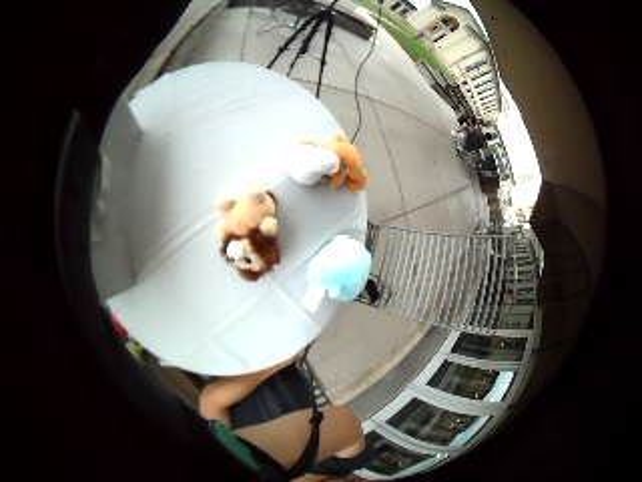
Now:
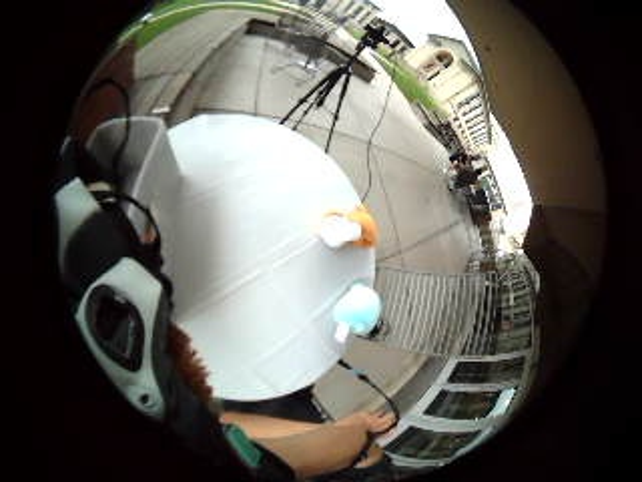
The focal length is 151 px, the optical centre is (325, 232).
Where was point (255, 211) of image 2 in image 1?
[211, 149]
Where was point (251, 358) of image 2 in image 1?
[212, 324]
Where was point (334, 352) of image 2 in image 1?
[310, 320]
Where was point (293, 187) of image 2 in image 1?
[259, 120]
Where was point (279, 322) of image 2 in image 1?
[240, 279]
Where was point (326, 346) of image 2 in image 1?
[300, 312]
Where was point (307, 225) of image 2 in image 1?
[275, 160]
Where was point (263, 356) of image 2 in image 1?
[225, 322]
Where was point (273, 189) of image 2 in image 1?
[234, 124]
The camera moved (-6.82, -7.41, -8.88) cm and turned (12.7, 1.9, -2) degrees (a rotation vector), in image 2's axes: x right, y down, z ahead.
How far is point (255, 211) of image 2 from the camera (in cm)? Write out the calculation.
In image 1: (211, 149)
Lens distortion: too large to triangulate
Estimated depth: about 35.4 cm
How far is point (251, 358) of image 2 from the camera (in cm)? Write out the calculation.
In image 1: (212, 324)
Lens distortion: too large to triangulate
Estimated depth: about 25.8 cm
